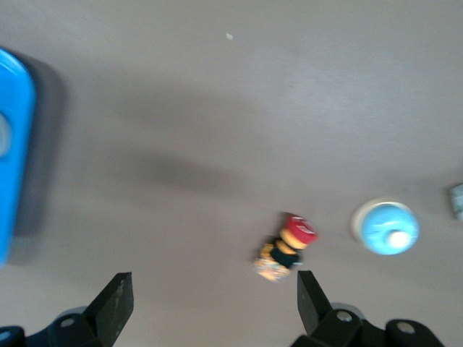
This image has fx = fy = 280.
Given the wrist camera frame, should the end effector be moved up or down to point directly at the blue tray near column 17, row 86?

Up from the camera's view.

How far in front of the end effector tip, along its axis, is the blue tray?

13cm in the pointing direction.

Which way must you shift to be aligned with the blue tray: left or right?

Hmm, left.

